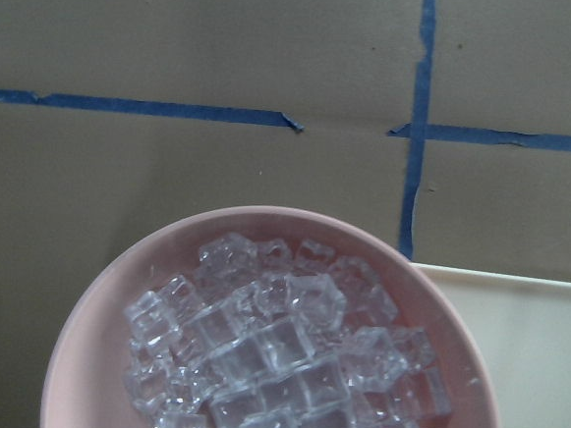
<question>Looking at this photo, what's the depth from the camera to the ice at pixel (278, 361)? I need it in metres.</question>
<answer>In this image, the depth of the ice at pixel (278, 361) is roughly 0.234 m.</answer>
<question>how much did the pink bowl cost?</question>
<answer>The photo can't tell me what the bowl cost.</answer>
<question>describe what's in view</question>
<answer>A pink bowl full of clear, ice-like pieces sits on a brownish surface marked with strips of blue tape, with a flat white item at the right.</answer>
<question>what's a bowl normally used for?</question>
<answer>A bowl is normally used for holding food or other loose items.</answer>
